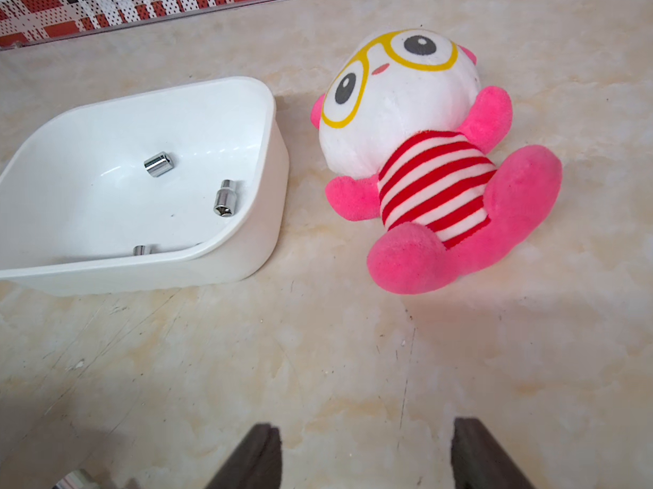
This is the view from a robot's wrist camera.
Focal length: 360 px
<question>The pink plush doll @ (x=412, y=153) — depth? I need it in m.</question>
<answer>0.219 m</answer>
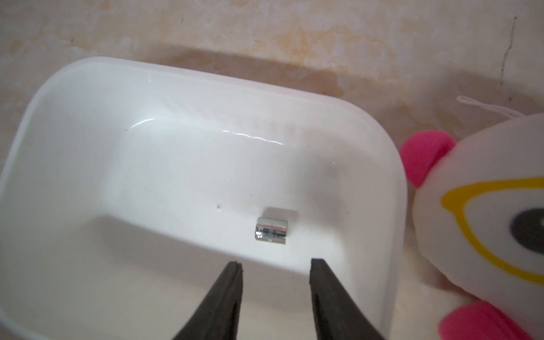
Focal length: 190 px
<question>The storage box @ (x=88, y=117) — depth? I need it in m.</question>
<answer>0.160 m</answer>
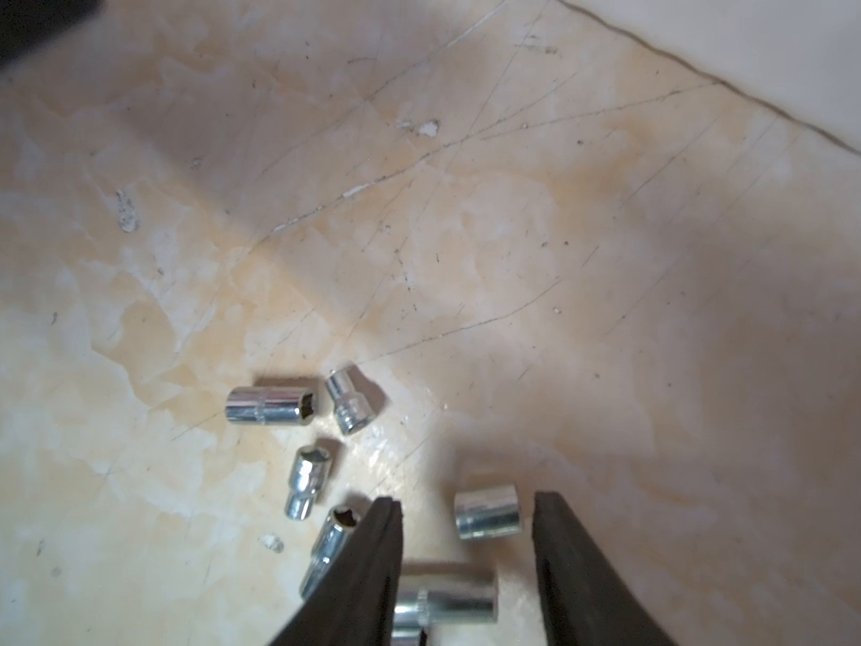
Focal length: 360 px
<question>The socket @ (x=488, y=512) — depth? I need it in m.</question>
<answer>0.108 m</answer>
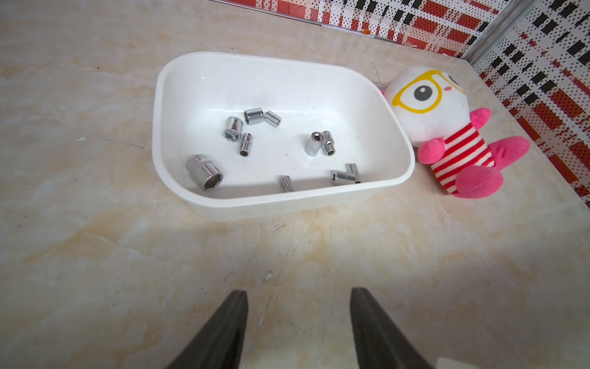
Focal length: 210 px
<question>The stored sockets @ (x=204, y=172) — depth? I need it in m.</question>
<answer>0.197 m</answer>
